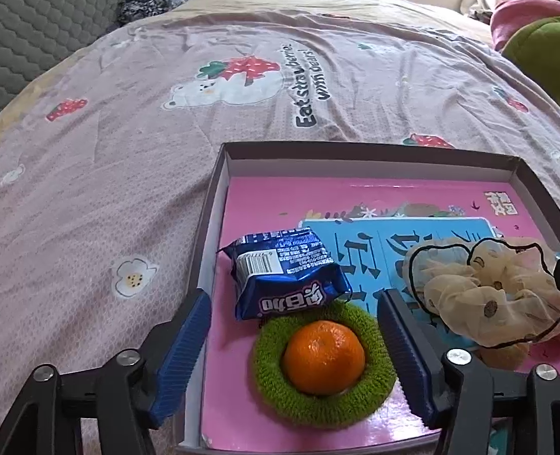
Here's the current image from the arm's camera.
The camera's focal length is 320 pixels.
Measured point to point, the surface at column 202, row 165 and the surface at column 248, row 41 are 36cm apart.
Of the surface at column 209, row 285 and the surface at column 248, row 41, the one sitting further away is the surface at column 248, row 41.
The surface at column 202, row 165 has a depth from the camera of 27cm.
